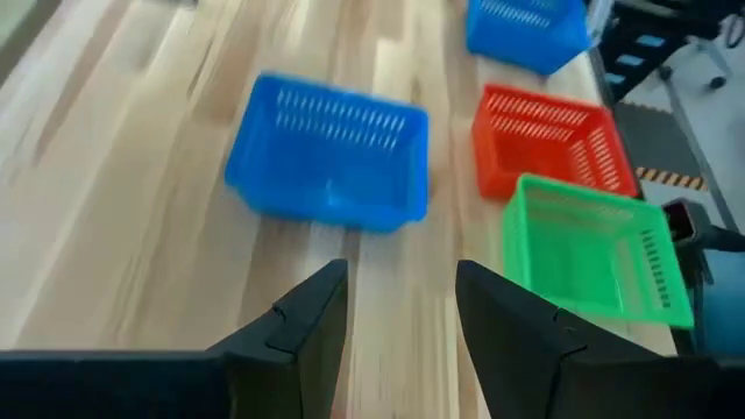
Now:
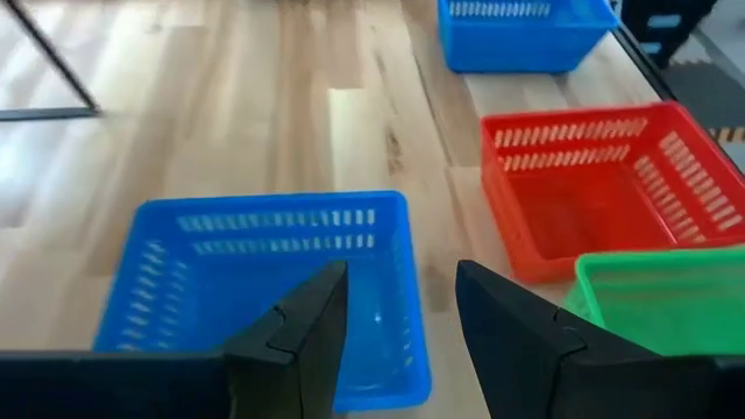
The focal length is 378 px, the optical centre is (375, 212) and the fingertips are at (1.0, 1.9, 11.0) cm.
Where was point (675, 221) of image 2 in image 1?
[586, 184]
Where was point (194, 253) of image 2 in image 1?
[275, 121]
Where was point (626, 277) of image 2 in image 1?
[546, 200]
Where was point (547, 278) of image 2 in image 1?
[499, 193]
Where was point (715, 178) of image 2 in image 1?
[615, 165]
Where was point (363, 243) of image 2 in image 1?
[389, 142]
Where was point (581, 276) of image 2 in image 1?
[519, 189]
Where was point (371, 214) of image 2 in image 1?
[402, 122]
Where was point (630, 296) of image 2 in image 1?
[546, 217]
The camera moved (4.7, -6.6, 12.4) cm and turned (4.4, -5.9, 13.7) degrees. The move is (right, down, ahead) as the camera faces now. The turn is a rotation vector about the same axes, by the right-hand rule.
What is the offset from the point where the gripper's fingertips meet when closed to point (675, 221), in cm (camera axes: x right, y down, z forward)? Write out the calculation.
Same point in image 1: (586, 184)
Lens distortion: small
Without the rotation = (586, 184) rotated by (-4.4, 5.9, -13.7) degrees = (628, 155)
Shift in y = 155 - 221 = -66 px
Pixels from centre = 155 - 212 = -57 px
Depth = (focal length * move down - pixels from centre * move ahead) / shift = (378 * (-6.6) - (-57) * 12.4) / (-66) = (-2494.8 - (-706.8)) / (-66) = -1788 / (-66) = 27.1 cm
Right of the camera ~ 21.9 cm
Down from the camera ~ 0.6 cm
Offset = (right, down, depth) - fingertips = (21.9, 0.6, 27.1) - (1.0, 1.9, 11.0) = (20.9, -1.3, 16.1) cm
If I closed now, would that point be between the fingertips? no
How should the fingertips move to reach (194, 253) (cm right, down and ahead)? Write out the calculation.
Same point in image 1: (275, 121)
Lens distortion: small
Without the rotation = (275, 121) rotated by (-4.4, 5.9, -13.7) degrees = (302, 173)
Shift in x = 302 - 194 = 108 px
Pixels from centre = 302 - 375 = -73 px
Depth = (focal length * move right - pixels from centre * move ahead) / shift = (378 * 4.7 - (-73) * 12.4) / 108 = (1776.6 - (-905.2)) / 108 = 2681.8 / 108 = 24.8 cm
Right of the camera = (x - centre x) * depth / focal length = (194 - 375) * 24.8 / 378 = -11.9 cm
Down from the camera = (y - centre y) * depth / focal length = (253 - 212) * 24.8 / 378 = 2.7 cm
Offset = (right, down, depth) - fingertips = (-11.9, 2.7, 24.8) - (1.0, 1.9, 11.0) = (-12.9, 0.8, 13.8) cm
If I closed now, would that point be between the fingertips? no
